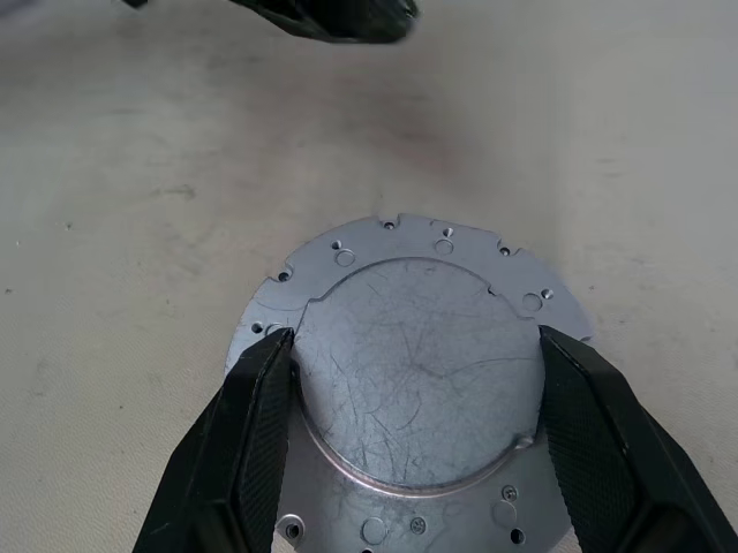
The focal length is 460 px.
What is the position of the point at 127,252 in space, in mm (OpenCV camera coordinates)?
(-83, -8, 158)

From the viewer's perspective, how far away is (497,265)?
10.8cm

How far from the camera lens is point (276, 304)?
0.350 ft

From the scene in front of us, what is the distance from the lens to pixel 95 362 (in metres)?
0.140

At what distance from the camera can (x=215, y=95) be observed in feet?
0.634

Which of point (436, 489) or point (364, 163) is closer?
point (436, 489)

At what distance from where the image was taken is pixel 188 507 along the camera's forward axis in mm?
59

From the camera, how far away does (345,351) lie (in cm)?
9.8

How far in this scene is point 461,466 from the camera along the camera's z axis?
87 mm

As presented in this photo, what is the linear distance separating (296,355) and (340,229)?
0.112 ft

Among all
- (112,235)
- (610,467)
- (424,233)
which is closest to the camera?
(610,467)

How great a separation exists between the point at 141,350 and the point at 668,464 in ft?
0.448

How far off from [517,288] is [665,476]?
5.0 centimetres

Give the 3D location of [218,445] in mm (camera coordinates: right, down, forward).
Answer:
(-22, 25, 67)

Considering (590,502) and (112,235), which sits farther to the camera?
(112,235)

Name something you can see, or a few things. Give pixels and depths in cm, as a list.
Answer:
- motor housing (409, 381): 9.4 cm

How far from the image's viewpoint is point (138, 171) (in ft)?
0.578

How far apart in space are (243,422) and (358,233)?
57 millimetres
